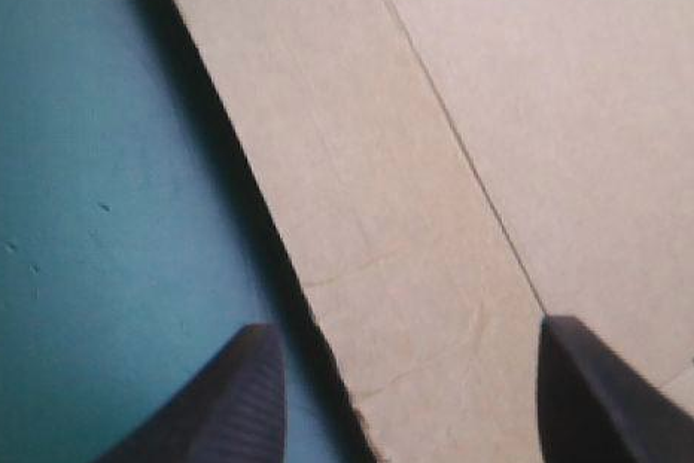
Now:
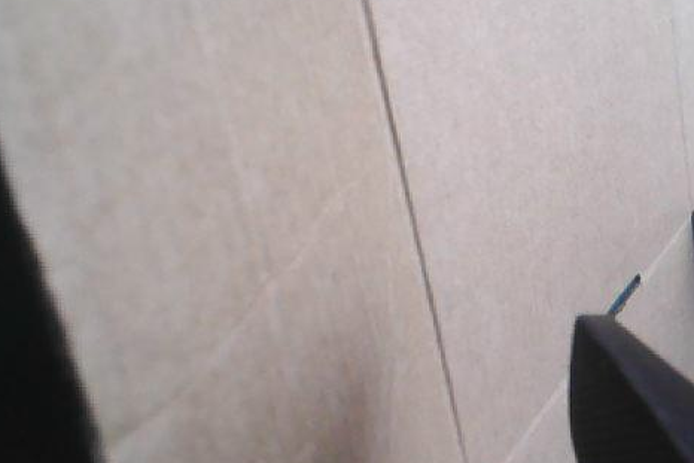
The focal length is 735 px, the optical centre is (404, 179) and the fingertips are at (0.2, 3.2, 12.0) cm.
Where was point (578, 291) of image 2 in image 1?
[689, 310]
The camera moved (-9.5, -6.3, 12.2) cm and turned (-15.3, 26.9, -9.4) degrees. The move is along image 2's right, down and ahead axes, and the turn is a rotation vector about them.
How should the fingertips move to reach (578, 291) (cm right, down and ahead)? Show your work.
Same point in image 1: (689, 310)
Lens distortion: small
Corrected for the turn = (689, 310) rotated by (15.3, -26.9, 9.4) degrees = (321, 122)
Disparity in x = 321 − 578 = -257 px
Pixels from centre = 321 − 404 = -83 px
Depth = (focal length × move right − pixels from centre × move ahead) / disparity = (735 × (-9.5) − (-83) × 12.2) / (-257) = (-6982.5 − (-1012.6)) / (-257) = -5969.9 / (-257) = 23.2 cm
Right of the camera = (x − centre x) × depth / focal length = (578 − 404) × 23.2 / 735 = 5.5 cm
Down from the camera = (y − centre y) × depth / focal length = (291 − 179) × 23.2 / 735 = 3.5 cm
Offset = (right, down, depth) − fingertips = (5.5, 3.5, 23.2) − (0.2, 3.2, 12.0) = (5.3, 0.3, 11.2) cm
Between the fingers? no
